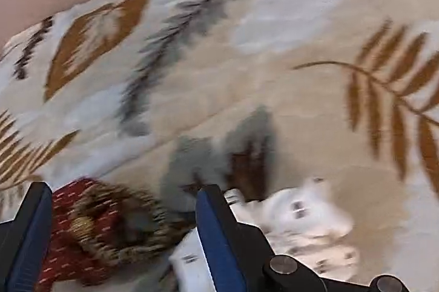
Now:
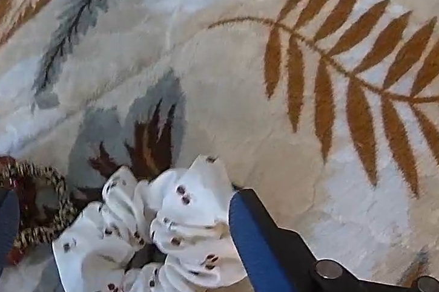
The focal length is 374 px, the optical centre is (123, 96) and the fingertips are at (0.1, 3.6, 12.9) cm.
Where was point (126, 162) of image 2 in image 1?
[225, 187]
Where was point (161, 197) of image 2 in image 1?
[275, 213]
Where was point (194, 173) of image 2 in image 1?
[305, 191]
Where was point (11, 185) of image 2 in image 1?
[110, 205]
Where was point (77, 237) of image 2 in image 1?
[193, 252]
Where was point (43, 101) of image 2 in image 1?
[131, 129]
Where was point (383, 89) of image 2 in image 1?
out of view
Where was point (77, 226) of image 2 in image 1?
[188, 243]
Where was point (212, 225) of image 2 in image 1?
[324, 234]
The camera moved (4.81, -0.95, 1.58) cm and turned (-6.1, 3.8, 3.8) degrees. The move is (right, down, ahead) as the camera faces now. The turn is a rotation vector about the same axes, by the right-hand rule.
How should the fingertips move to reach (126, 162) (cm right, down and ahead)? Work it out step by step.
Match in image 1: (225, 187)
Lens distortion: small
Without the rotation = (225, 187) rotated by (6.1, -3.8, -3.8) degrees = (201, 139)
Disparity in x = 201 - 126 = 75 px
Pixels from centre = 201 - 123 = 78 px
Depth = (focal length * move right - pixels from centre * move ahead) / disparity = (374 * 4.81 - 78 * 1.58) / 75 = (1798.94 - 123.24) / 75 = 1675.7 / 75 = 22.3 cm
Right of the camera = (x - centre x) * depth / focal length = (126 - 123) * 22.3 / 374 = 0.2 cm
Down from the camera = (y - centre y) * depth / focal length = (162 - 96) * 22.3 / 374 = 3.9 cm
From the fingertips = (right, down, depth) - fingertips = (0.2, 3.9, 22.3) - (0.1, 3.6, 12.9) = (0.1, 0.3, 9.4) cm
Between the fingers? no
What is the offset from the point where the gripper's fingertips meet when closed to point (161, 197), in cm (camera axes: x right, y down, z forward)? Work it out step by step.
Match in image 1: (275, 213)
Lens distortion: too large to triangulate
Estimated depth: about 15.2 cm
Right of the camera: about 1.6 cm
Down from the camera: about 4.3 cm
From the fingertips = (right, down, depth) - fingertips = (1.6, 4.3, 15.2) - (0.1, 3.6, 12.9) = (1.5, 0.7, 2.3) cm
Between the fingers? no
